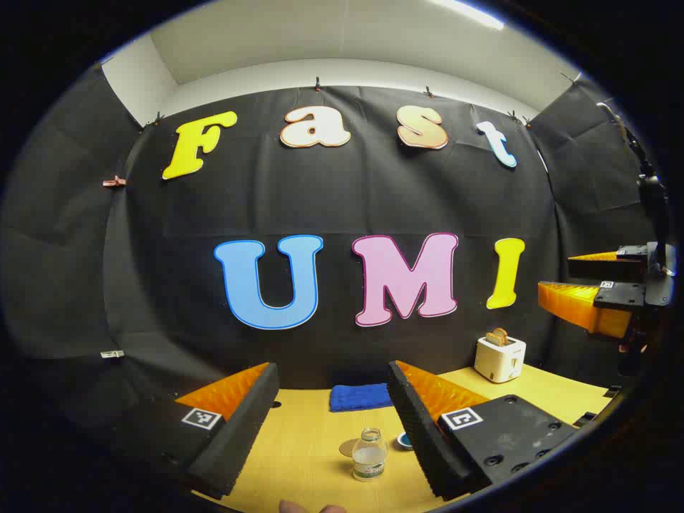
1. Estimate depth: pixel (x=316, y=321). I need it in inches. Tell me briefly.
Pixel (x=316, y=321) has a depth from the camera of 25.6 in.
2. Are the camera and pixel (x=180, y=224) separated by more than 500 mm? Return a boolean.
True
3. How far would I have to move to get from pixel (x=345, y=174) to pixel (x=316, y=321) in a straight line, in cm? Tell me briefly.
The 3D distance between pixel (x=345, y=174) and pixel (x=316, y=321) comes to 52.0 cm.
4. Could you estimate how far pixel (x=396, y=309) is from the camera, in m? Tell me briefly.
The estimated depth of pixel (x=396, y=309) from the camera is 0.674 m.
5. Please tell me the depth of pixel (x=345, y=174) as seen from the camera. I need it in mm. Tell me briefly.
Relative to the camera, pixel (x=345, y=174) sits at a depth of 668 mm.
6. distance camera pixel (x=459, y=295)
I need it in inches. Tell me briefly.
From where the picture was taken, pixel (x=459, y=295) is about 27.4 in away.
